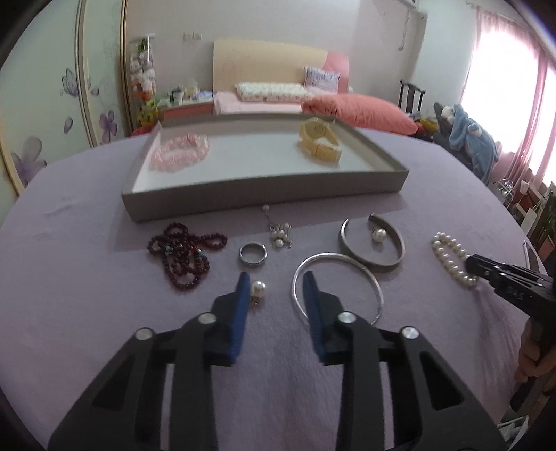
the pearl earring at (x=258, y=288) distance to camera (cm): 14.2
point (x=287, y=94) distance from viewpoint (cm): 154.0
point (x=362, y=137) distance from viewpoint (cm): 31.0
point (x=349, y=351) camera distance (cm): 6.2
